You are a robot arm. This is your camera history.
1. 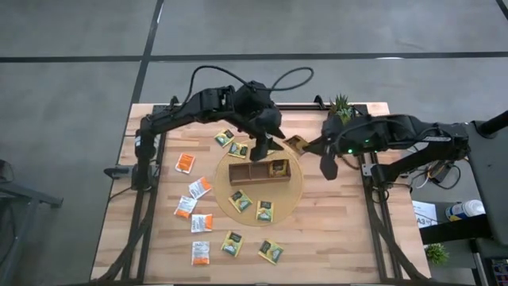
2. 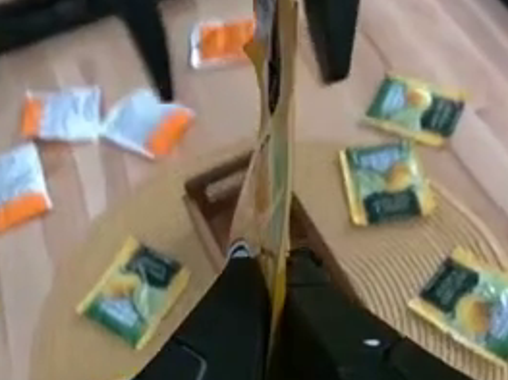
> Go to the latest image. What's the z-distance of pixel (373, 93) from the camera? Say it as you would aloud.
fifty-nine centimetres
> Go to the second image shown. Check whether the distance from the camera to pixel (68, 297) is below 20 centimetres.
no
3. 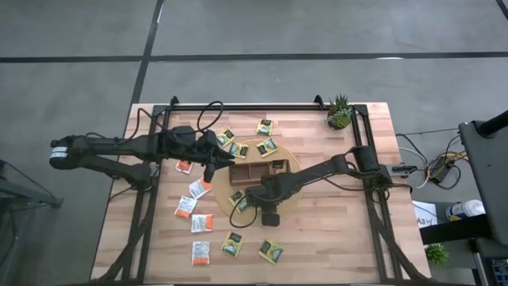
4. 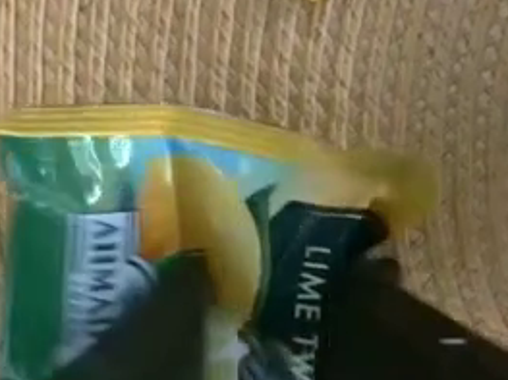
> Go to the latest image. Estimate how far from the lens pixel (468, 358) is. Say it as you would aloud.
seven centimetres
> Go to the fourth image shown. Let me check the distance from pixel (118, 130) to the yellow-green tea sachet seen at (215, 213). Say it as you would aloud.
two centimetres
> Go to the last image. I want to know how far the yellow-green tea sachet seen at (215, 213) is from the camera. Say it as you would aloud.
nine centimetres
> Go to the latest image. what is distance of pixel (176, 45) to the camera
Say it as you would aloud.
nine centimetres
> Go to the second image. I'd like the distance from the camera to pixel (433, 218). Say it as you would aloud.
fifty-one centimetres
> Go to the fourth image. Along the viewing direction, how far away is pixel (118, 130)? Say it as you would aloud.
nine centimetres
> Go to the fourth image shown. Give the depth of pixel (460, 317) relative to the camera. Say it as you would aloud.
ten centimetres
